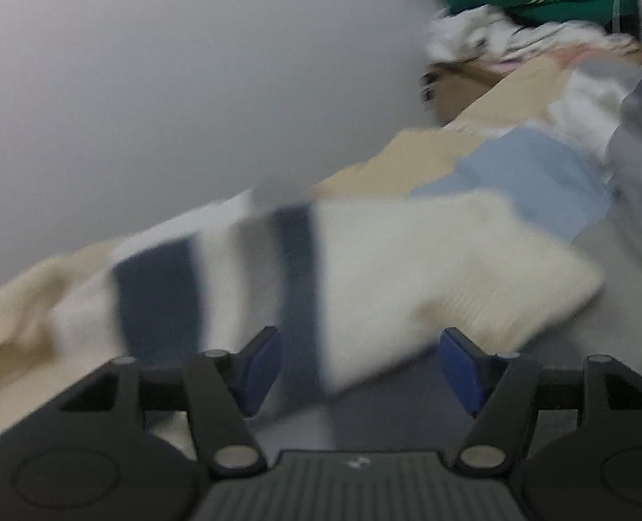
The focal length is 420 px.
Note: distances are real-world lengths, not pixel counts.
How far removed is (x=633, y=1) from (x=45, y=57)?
1495 millimetres

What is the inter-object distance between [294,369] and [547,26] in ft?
2.640

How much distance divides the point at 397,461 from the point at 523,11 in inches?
40.93

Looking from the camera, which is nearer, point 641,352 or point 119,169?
point 641,352

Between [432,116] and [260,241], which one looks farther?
[432,116]

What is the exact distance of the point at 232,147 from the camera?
1044 mm

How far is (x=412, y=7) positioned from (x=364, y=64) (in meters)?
0.202

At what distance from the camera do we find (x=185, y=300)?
33.0cm

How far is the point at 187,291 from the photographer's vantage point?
1.094 ft

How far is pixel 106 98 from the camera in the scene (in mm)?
900

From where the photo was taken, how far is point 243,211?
381 millimetres

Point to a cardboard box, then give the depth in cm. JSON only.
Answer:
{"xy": [461, 90], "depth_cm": 83.3}

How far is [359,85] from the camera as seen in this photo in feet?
3.341

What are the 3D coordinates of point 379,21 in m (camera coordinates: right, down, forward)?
(0.135, -0.601, 0.932)

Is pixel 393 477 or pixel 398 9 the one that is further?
pixel 398 9

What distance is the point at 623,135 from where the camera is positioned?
308mm

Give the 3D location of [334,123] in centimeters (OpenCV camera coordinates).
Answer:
(3.3, -36.0, 106.3)

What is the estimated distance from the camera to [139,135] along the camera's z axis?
0.970m
